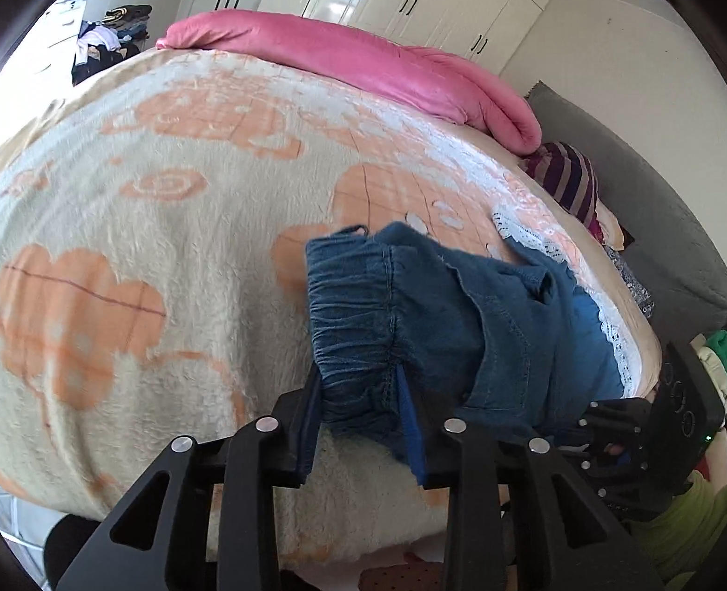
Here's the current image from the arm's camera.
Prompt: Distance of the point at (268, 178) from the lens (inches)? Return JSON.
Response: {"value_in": 8.8}

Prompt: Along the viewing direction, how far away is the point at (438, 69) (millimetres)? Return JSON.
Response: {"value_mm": 878}

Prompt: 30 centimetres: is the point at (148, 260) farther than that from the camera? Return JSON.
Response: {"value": false}

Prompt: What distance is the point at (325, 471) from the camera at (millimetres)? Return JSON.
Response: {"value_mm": 117}

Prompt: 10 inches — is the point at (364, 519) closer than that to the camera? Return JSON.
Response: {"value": true}

